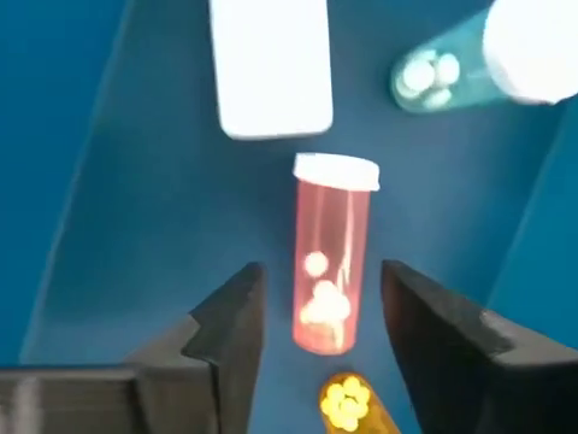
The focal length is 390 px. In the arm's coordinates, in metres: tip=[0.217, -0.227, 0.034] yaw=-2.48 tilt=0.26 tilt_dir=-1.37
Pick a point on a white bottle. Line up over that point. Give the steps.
White bottle: pixel (270, 66)
Going straight down, the gripper lands at: (326, 270)
Error right in the picture ≈ -0.016 m
Error up in the picture ≈ 0.059 m
Picture right, in the arm's axes = (cos(yaw), sin(yaw)) = (cos(-2.48), sin(-2.48)) = (-0.789, -0.614)
Picture up, in the arm's axes = (-sin(yaw), cos(yaw)) = (0.614, -0.789)
Move = error right × picture right + error up × picture up = -0.016 × (-0.789, -0.614) + 0.059 × (0.614, -0.789) = (0.049, -0.037) m
New position = tip + move = (0.217, -0.227) + (0.049, -0.037) = (0.266, -0.264) m
Distance to move = √(0.049² + (-0.037)²) = 0.061 m
Lined up to begin with (within 0.02 m)? 0.061 ≥ 0.02, so no
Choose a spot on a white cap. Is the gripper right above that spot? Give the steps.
White cap: pixel (337, 171)
Going straight down, the gripper lands at: (326, 270)
Error right in the picture ≈ 0.002 m
Error up in the picture ≈ 0.029 m
Picture right, in the arm's axes = (cos(yaw), sin(yaw)) = (cos(-2.48), sin(-2.48)) = (-0.789, -0.614)
Picture up, in the arm's axes = (-sin(yaw), cos(yaw)) = (0.614, -0.789)
Move = error right × picture right + error up × picture up = 0.002 × (-0.789, -0.614) + 0.029 × (0.614, -0.789) = (0.016, -0.024) m
New position = tip + move = (0.217, -0.227) + (0.016, -0.024) = (0.233, -0.251) m
Distance to move = √(0.016² + (-0.024)²) = 0.029 m
Lined up (within 0.02 m)? 0.029 ≥ 0.02, so no
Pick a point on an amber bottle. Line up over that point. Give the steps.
Amber bottle: pixel (349, 404)
Going straight down, the gripper lands at: (326, 270)
Error right in the picture ≈ 0.016 m
Error up in the picture ≈ -0.063 m
Picture right, in the arm's axes = (cos(yaw), sin(yaw)) = (cos(-2.48), sin(-2.48)) = (-0.789, -0.614)
Picture up, in the arm's axes = (-sin(yaw), cos(yaw)) = (0.614, -0.789)
Move = error right × picture right + error up × picture up = 0.016 × (-0.789, -0.614) + (-0.063) × (0.614, -0.789) = (-0.051, 0.040) m
New position = tip + move = (0.217, -0.227) + (-0.051, 0.040) = (0.166, -0.187) m
Distance to move = √((-0.051)² + 0.040²) = 0.065 m
Lined up to begin with (within 0.02 m)? 0.065 ≥ 0.02, so no
